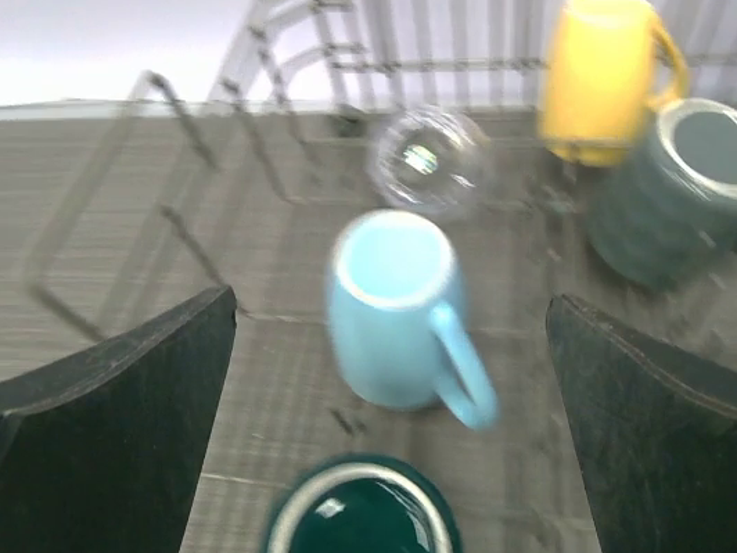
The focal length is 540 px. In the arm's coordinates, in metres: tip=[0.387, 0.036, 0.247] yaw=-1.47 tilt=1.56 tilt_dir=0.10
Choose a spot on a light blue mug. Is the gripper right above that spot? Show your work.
Light blue mug: pixel (406, 356)
Going straight down, the gripper lands at: (435, 508)
Error right in the image ≈ -0.008 m
Error up in the image ≈ 0.051 m
Image right, in the arm's axes = (cos(yaw), sin(yaw)) = (cos(-1.47), sin(-1.47)) = (0.101, -0.995)
Image up, in the arm's axes = (-sin(yaw), cos(yaw)) = (0.995, 0.101)
Move = error right · image right + error up · image up = -0.008 · (0.101, -0.995) + 0.051 · (0.995, 0.101) = (0.050, 0.013) m
Target = tip + move = (0.387, 0.036) + (0.050, 0.013) = (0.437, 0.049) m
Distance to move = √(0.050² + 0.013²) = 0.052 m
Lined up (within 0.02 m)? 0.052 ≥ 0.02, so no
